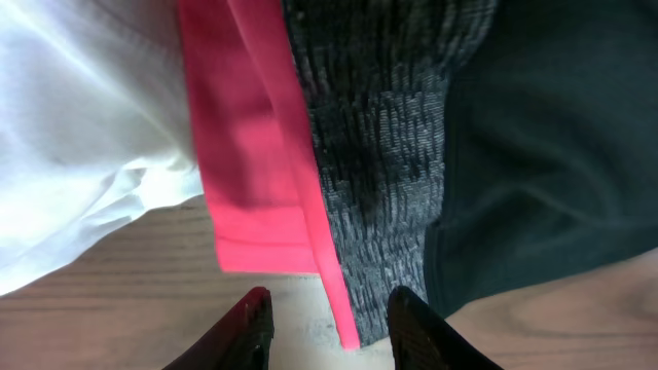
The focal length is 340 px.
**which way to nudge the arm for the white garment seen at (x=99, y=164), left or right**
Left

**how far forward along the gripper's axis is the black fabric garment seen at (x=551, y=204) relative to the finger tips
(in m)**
0.071m

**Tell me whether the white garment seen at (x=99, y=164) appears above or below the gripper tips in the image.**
Above

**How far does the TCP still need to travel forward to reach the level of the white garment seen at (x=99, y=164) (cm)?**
1.5cm

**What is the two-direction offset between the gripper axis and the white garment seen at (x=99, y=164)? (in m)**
Left by 0.065m, up by 0.036m

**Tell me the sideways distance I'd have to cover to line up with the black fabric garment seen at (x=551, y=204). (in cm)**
Right by 10.9cm

